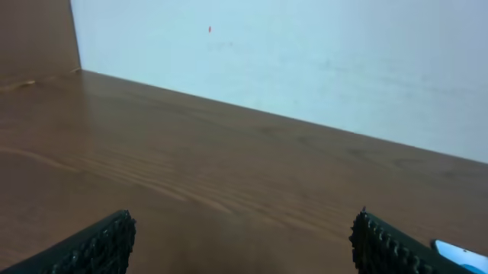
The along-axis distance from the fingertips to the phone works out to 14 centimeters.
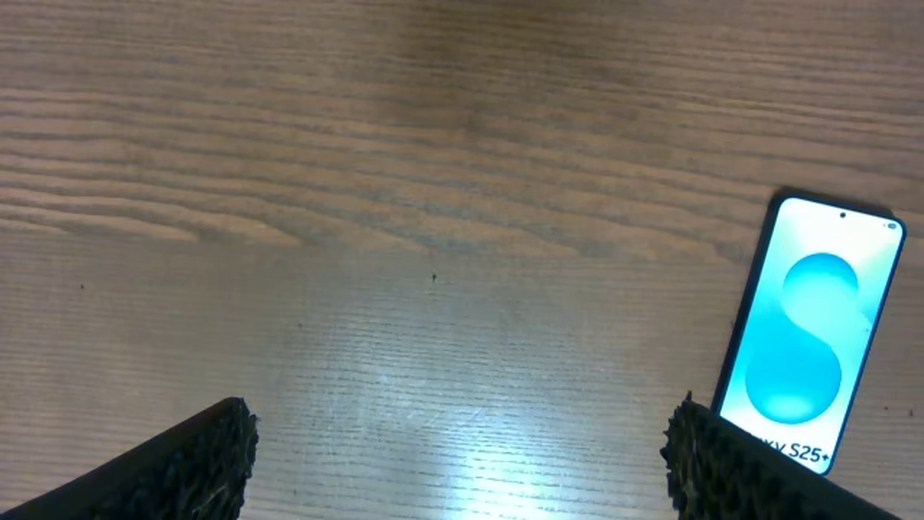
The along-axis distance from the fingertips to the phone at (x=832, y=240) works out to 17 centimeters.
